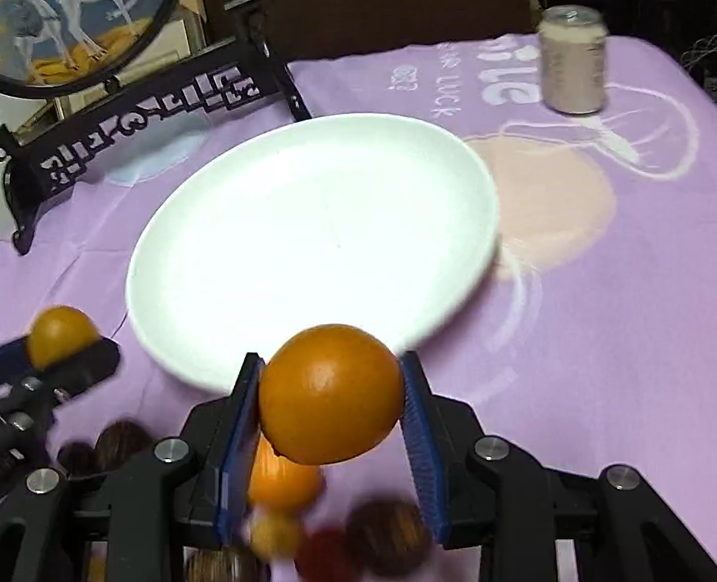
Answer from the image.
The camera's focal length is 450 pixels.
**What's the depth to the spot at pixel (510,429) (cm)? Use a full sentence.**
The distance from the camera to the spot at pixel (510,429) is 20.2 cm.

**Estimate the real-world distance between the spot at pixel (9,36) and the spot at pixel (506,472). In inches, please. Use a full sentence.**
The direct distance between the spot at pixel (9,36) and the spot at pixel (506,472) works out to 21.5 in.

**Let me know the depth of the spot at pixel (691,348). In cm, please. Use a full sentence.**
Relative to the camera, the spot at pixel (691,348) sits at a depth of 19.3 cm.

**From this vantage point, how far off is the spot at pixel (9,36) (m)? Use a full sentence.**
The spot at pixel (9,36) is at a depth of 0.306 m.

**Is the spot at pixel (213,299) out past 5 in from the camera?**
Yes.

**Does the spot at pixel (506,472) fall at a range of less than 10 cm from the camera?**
Yes.

